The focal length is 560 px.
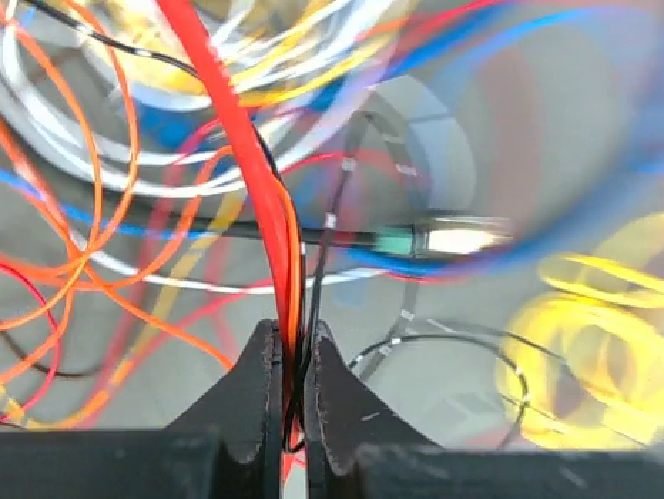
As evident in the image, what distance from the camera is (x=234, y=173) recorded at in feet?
0.68

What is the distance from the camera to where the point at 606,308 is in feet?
0.86

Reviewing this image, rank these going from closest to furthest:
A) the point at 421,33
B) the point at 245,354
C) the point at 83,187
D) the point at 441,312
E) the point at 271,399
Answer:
the point at 271,399 → the point at 245,354 → the point at 83,187 → the point at 421,33 → the point at 441,312

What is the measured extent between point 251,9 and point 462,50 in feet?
0.28

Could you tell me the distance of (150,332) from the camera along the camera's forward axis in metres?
0.21

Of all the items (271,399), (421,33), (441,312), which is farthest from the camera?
(441,312)

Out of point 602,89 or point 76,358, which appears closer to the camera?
point 76,358

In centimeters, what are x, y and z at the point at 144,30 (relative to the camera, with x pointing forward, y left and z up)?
(18.2, 6.2, 7.3)

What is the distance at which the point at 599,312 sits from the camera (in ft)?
0.86

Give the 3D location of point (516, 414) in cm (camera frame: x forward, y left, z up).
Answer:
(26.1, -8.5, -7.6)

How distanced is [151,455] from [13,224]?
7.56 inches

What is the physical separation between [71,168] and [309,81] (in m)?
0.09

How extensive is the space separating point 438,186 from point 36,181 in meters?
0.15

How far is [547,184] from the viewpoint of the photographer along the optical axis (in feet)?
0.80

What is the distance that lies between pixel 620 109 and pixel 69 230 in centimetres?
23.0

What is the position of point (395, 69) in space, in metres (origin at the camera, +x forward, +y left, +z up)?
(0.216, -0.024, 0.069)

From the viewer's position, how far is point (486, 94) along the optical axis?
230 millimetres

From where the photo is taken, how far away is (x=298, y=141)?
0.687 ft

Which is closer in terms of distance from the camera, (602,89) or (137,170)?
(137,170)

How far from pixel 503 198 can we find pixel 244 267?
0.11 m

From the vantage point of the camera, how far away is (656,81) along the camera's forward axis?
24.8 centimetres

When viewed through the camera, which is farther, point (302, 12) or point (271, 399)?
point (302, 12)

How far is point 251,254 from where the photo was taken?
0.22 metres
